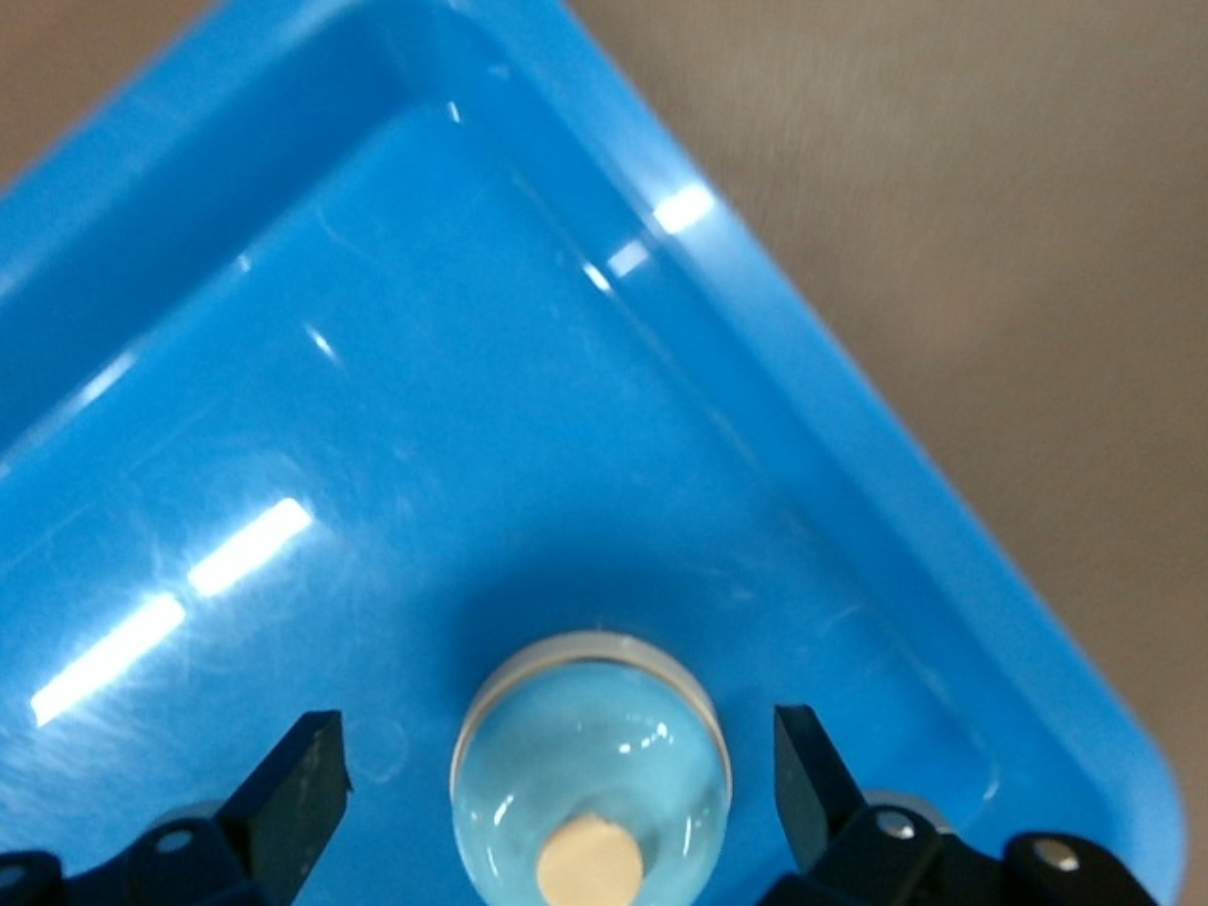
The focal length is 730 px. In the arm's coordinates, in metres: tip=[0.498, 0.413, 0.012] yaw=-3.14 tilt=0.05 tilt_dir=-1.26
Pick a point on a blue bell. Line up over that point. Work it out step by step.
Blue bell: pixel (591, 791)
Where the gripper would land: (560, 721)
Error right in the image ≈ 0.008 m
Error up in the image ≈ -0.002 m
Image right, in the arm's axes = (cos(yaw), sin(yaw)) = (cos(-3.14), sin(-3.14)) = (-1.000, -0.002)
Image up, in the arm's axes = (-sin(yaw), cos(yaw)) = (0.002, -1.000)
Move = error right × image right + error up × image up = 0.008 × (-1.000, -0.002) + (-0.002) × (0.002, -1.000) = (-0.008, 0.002) m
New position = tip + move = (0.498, 0.413) + (-0.008, 0.002) = (0.490, 0.415) m
Distance to move = √((-0.008)² + 0.002²) = 0.008 m
Already lined up (within 0.02 m)? 0.008 < 0.02, so yes
